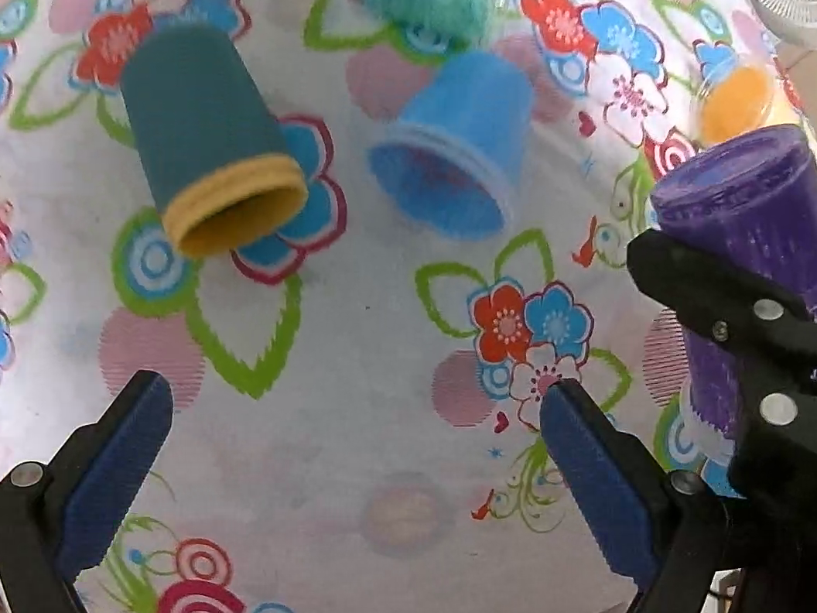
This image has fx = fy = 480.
Query: If the arm must approach the purple cup at x=751, y=230 from the side without crossing over the blue cup at x=457, y=145 in the image, should it come from the left or right? Answer in JSON.
Result: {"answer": "right"}
Query: On the horizontal interval spanning the centers of the purple cup at x=751, y=230 and the blue cup at x=457, y=145, which end, right or left, is the blue cup at x=457, y=145 at? Answer in JSON.
Result: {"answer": "left"}
Query: If the blue cup at x=457, y=145 and the purple cup at x=751, y=230 swapped places, would the blue cup at x=457, y=145 end up closer to the camera than it is now? Answer in JSON.
Result: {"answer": "yes"}
Query: A rope from the camera is just long enough to reach the blue cup at x=457, y=145. Would it reach the purple cup at x=751, y=230 too? Answer in JSON.
Result: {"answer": "yes"}
